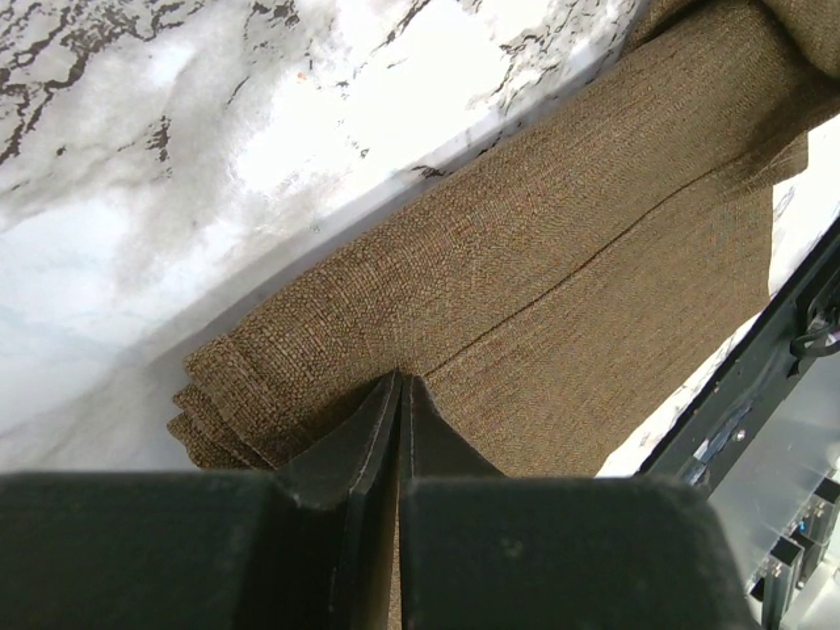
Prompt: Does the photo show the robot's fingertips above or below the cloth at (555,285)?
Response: below

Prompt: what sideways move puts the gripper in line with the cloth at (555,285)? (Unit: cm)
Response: 5 centimetres to the right

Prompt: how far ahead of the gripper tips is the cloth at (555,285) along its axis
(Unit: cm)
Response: 4 centimetres

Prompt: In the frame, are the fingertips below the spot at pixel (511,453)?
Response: no

